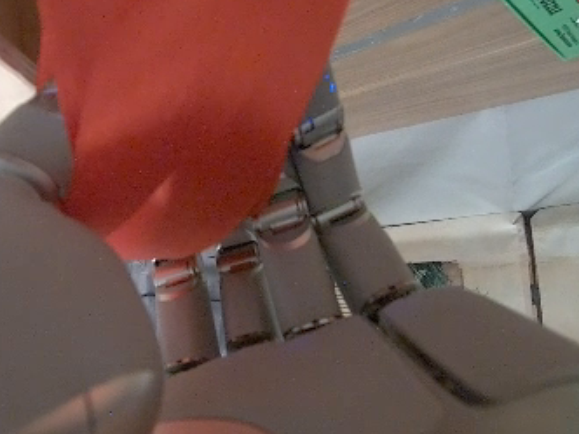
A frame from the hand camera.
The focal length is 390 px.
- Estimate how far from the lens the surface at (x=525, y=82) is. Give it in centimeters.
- Somewhere near 50.6 centimeters.
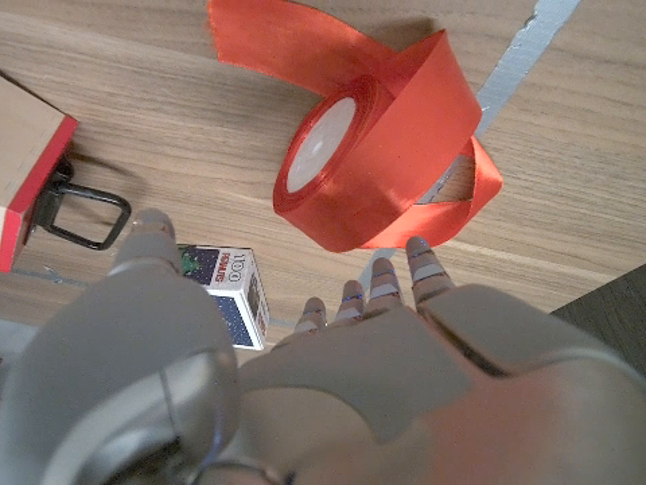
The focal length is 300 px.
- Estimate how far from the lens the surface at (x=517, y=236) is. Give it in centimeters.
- Somewhere near 30.1 centimeters.
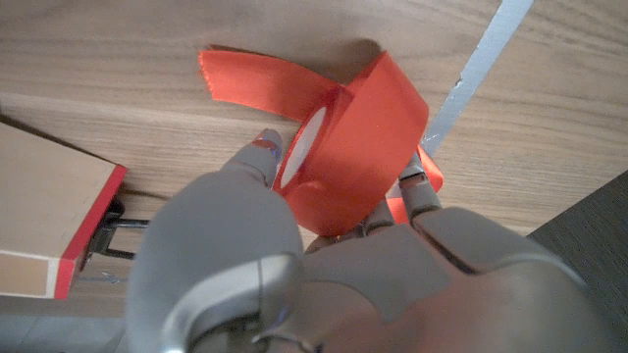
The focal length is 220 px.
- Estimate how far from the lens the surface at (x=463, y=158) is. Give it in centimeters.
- Somewhere near 21.4 centimeters.
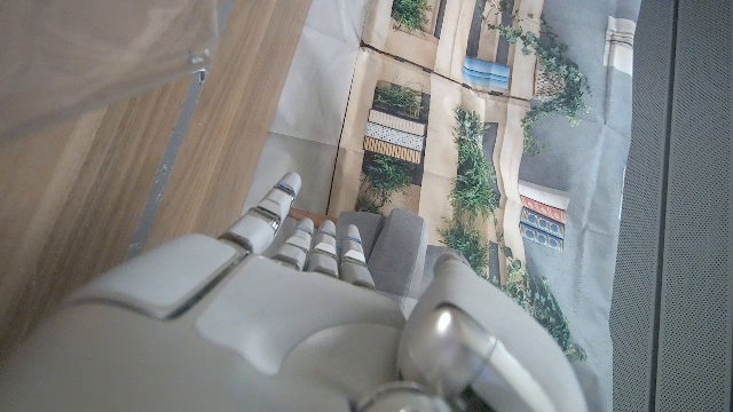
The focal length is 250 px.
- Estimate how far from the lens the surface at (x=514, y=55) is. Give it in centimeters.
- Somewhere near 65.0 centimeters.
